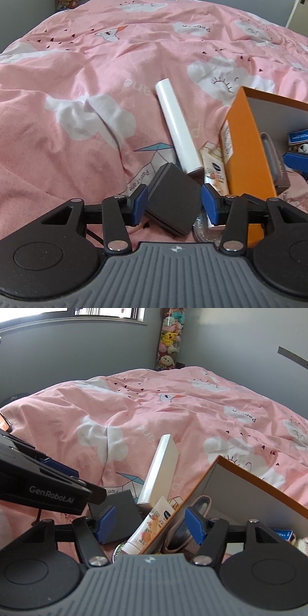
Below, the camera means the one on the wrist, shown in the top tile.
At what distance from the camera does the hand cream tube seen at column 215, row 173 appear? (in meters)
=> 0.282
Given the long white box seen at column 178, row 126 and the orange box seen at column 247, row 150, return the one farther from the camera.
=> long white box
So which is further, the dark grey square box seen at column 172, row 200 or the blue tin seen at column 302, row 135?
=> blue tin
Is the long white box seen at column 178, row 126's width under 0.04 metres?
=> yes
